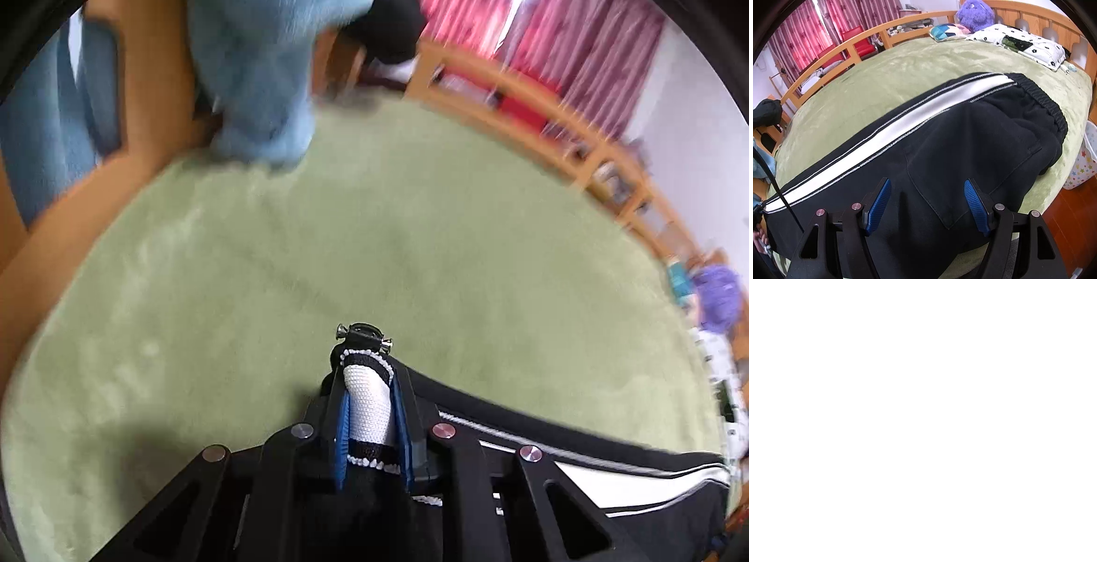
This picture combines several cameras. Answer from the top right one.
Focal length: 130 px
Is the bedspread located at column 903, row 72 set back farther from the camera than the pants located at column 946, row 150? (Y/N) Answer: Y
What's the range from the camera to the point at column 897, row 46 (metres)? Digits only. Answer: 0.789
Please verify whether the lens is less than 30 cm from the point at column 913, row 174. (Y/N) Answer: Y
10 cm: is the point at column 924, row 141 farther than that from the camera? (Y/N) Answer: Y
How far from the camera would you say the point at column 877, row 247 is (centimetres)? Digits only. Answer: 12.3
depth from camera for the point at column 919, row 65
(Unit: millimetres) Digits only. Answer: 470
